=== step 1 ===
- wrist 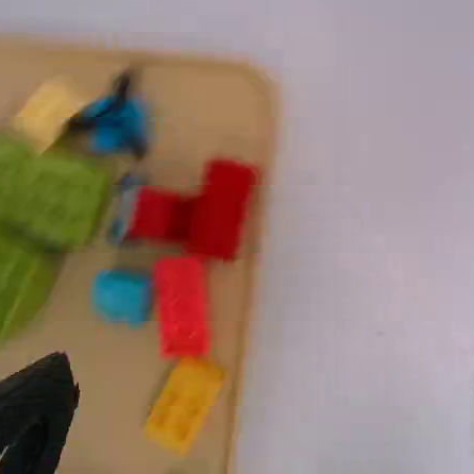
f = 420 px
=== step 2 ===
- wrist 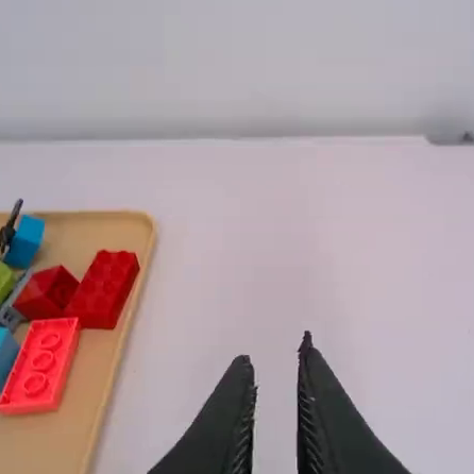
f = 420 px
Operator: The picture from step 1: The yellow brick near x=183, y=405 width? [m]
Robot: Approximately 0.033 metres.
